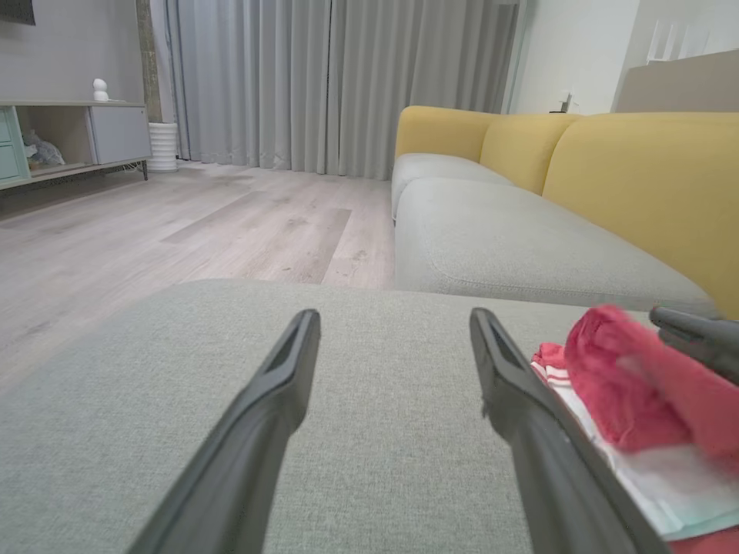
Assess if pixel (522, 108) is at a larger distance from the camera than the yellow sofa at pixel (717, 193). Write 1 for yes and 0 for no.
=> 1
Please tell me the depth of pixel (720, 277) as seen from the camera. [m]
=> 0.666 m
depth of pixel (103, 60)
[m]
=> 2.557 m
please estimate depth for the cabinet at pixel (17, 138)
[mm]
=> 1696 mm
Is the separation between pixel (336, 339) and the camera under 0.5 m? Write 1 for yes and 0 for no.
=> 1
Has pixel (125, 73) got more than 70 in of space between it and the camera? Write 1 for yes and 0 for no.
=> 1
